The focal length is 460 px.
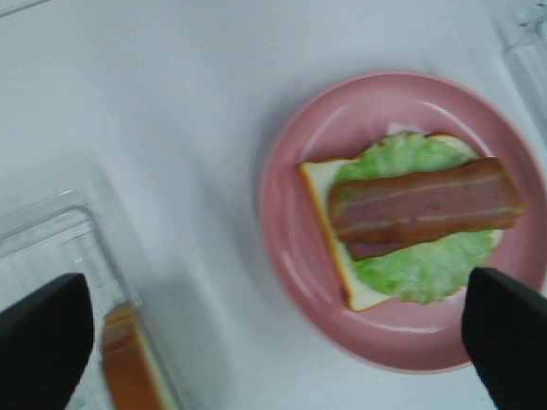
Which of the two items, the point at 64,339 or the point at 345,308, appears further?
the point at 345,308

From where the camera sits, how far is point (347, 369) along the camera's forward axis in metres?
0.34

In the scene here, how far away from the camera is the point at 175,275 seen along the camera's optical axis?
33.5 centimetres

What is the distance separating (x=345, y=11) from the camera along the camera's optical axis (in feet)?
1.15

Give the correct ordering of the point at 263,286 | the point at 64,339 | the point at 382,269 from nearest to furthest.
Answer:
the point at 64,339 → the point at 382,269 → the point at 263,286

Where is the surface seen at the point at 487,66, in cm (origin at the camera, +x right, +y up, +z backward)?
(16.7, 10.9, -36.0)

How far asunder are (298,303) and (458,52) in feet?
0.75

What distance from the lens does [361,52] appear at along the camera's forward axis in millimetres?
350

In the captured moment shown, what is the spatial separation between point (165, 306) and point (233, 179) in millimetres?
102

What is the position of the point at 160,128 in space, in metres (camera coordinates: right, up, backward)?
(-0.082, 0.056, -0.336)

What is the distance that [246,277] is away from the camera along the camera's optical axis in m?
0.34

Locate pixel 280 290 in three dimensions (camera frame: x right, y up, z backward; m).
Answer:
(0.005, -0.062, -0.341)

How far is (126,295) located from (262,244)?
0.330 feet

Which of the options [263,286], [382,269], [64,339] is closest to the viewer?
[64,339]

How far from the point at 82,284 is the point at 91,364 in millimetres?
243

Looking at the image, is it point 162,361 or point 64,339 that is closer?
point 64,339

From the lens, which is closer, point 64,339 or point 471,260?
point 64,339

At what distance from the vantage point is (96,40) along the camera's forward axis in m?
0.33

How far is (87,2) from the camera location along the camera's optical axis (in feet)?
1.09

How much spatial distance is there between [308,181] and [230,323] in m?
0.12

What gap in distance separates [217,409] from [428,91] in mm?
271

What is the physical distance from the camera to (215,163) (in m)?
0.34

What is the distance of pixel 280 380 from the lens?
340mm
